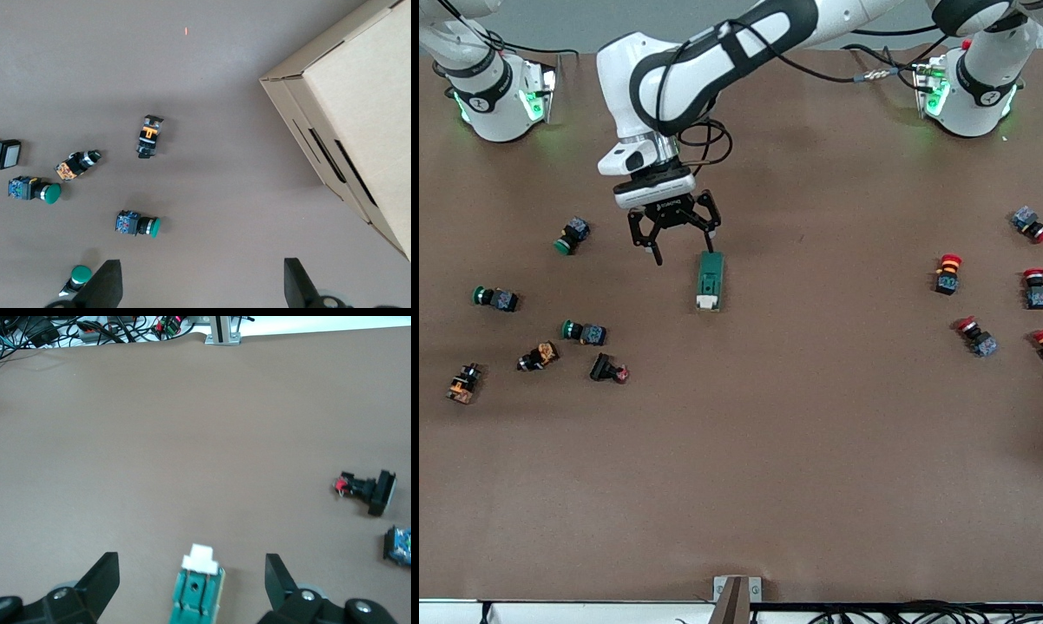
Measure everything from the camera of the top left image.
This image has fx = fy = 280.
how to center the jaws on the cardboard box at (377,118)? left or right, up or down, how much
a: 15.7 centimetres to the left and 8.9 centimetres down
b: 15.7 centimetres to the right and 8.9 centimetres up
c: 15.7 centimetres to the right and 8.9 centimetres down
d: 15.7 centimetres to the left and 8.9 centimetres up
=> b
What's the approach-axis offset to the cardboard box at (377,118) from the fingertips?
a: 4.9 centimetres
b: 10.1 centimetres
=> b
